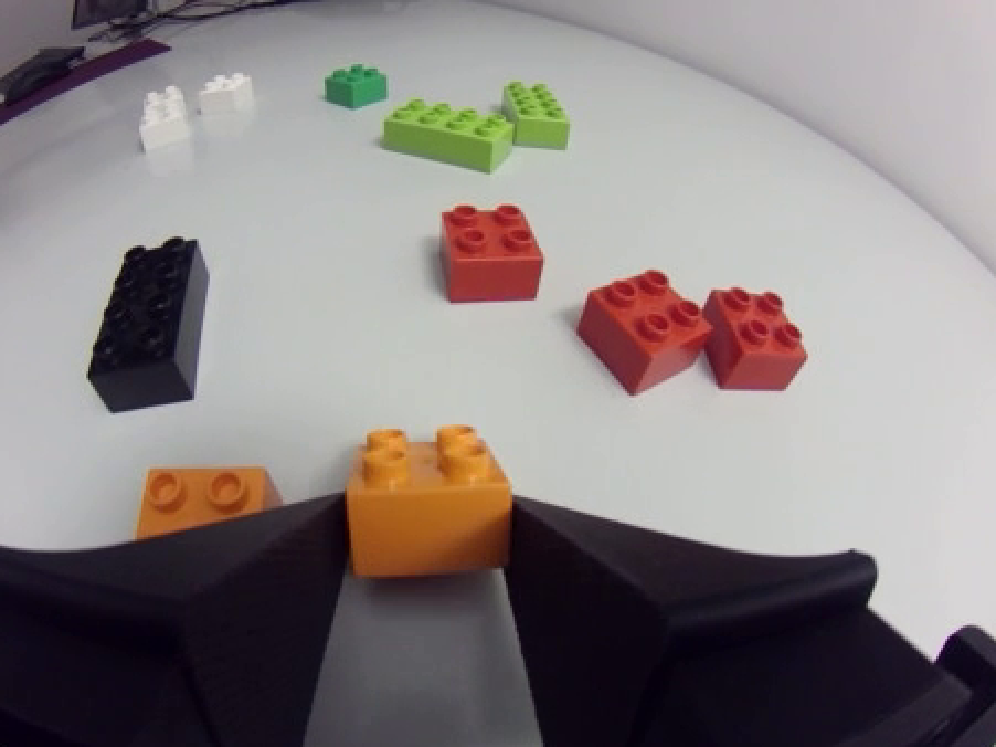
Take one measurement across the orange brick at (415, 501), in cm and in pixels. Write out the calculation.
Physical size ≈ 3.1 cm
Opposite edges: (347, 504), (510, 498)
Size in pixels = √((510 − 347)² + (504 − 498)²) = 163 px
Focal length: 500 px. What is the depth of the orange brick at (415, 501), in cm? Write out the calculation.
Depth = focal length × physical size / size in pixels = 500 × 3.1 / 163 = 9.5 cm
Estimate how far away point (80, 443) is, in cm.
13.2
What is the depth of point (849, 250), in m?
0.23
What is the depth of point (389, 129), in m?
0.25
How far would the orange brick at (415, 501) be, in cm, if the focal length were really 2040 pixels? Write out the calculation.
Depth = focal length × physical size / size in pixels = 2040 × 3.1 / 163 = 38.8 cm
